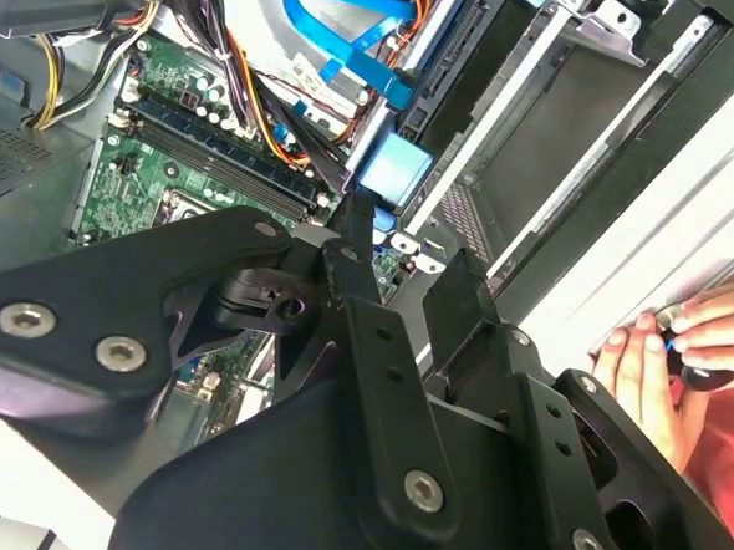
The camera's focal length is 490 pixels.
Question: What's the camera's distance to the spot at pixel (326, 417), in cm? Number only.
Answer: 7.8

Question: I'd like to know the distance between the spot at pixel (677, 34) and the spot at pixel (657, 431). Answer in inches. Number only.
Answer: 14.9

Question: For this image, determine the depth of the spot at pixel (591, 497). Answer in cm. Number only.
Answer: 7.8

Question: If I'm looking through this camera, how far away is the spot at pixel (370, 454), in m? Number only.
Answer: 0.067

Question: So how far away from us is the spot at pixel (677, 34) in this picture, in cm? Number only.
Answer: 17.0

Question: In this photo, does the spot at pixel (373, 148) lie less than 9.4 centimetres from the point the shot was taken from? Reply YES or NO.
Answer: NO

